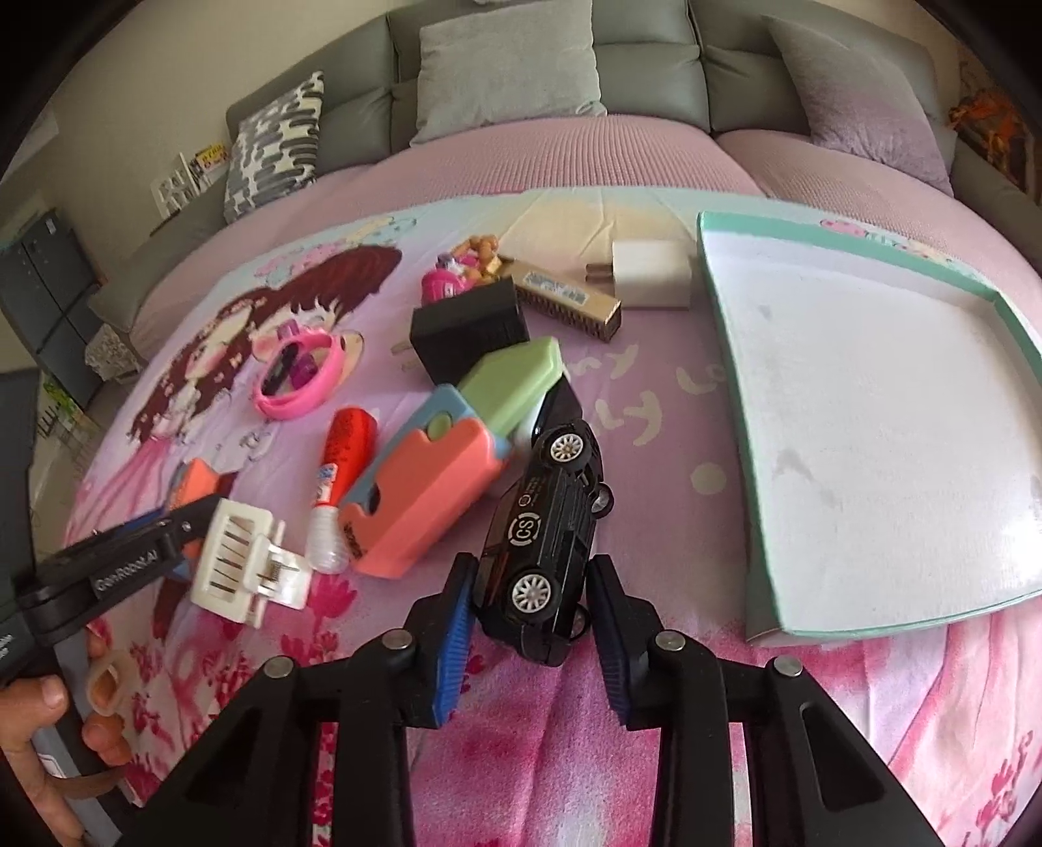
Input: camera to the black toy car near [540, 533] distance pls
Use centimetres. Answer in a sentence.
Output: Looking through the camera, the black toy car near [540, 533] is about 10.1 centimetres away.
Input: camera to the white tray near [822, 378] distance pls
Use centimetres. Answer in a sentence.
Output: Looking through the camera, the white tray near [822, 378] is about 14.9 centimetres away.
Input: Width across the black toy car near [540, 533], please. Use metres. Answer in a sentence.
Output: To grasp the black toy car near [540, 533], the gripper must open about 0.029 metres.
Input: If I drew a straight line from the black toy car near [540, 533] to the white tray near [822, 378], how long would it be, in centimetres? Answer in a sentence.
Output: The direct distance between the black toy car near [540, 533] and the white tray near [822, 378] works out to 15.5 centimetres.
